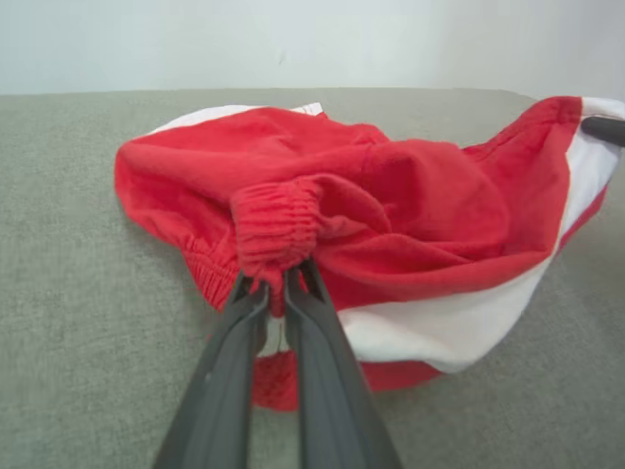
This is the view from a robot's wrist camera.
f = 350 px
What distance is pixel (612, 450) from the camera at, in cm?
18 centimetres
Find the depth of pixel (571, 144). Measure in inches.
9 inches
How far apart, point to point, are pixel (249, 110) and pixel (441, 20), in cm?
59 centimetres
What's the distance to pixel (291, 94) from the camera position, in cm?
41 centimetres
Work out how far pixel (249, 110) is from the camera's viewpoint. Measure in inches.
11 inches
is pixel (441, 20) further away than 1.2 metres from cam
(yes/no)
no
